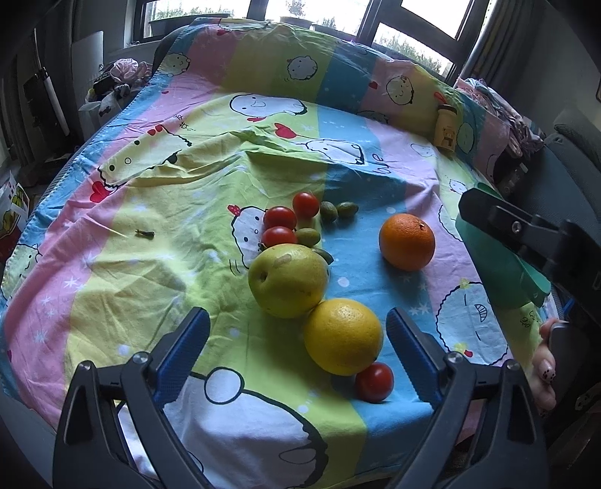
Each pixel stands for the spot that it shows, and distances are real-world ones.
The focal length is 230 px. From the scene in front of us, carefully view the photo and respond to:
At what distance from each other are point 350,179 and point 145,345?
0.908ft

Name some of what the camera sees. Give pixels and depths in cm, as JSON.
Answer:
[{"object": "green pear", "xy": [287, 279], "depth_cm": 14.1}, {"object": "small dark stem", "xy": [144, 234], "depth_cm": 19.2}, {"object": "yellow citrus", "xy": [342, 336], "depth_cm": 13.0}]

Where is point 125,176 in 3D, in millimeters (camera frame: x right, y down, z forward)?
(-225, -88, 221)

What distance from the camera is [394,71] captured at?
1.513ft

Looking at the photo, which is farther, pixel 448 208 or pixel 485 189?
pixel 448 208

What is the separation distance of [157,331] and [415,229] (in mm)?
240

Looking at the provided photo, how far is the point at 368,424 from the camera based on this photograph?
0.350 feet

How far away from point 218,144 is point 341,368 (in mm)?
290

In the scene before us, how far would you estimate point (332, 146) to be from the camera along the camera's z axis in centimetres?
33.4

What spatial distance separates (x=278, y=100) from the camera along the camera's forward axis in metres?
0.439

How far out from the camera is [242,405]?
109mm

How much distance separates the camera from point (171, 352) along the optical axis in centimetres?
7.2

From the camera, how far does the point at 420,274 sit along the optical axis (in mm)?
233

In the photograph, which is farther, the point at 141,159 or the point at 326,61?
the point at 326,61

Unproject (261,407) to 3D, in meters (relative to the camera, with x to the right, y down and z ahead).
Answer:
(-0.024, 0.095, 0.110)

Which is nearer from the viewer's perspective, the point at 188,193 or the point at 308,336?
the point at 308,336

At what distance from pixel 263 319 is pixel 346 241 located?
12.4 centimetres

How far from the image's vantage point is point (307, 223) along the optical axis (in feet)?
0.815
